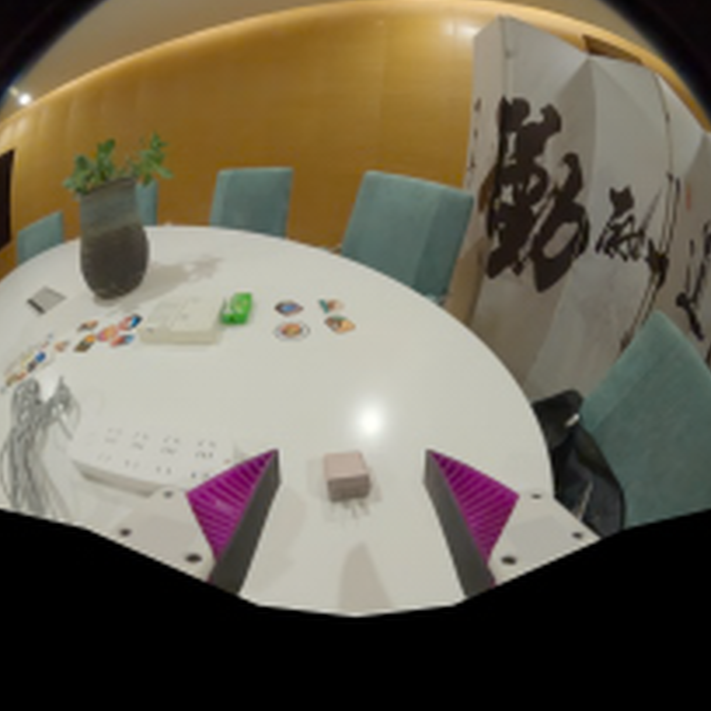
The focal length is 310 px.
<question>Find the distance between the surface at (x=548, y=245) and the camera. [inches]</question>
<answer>Depth: 38.7 in.</answer>
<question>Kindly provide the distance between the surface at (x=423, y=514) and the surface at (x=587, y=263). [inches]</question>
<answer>That's roughly 47.4 in.</answer>
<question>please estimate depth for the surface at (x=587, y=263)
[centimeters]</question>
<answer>Looks like 91.8 cm.</answer>
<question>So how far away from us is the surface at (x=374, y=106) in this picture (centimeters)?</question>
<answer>Its depth is about 172.4 cm.</answer>
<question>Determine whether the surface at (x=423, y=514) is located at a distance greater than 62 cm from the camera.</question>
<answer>No.</answer>
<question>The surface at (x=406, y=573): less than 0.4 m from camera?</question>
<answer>Yes.</answer>
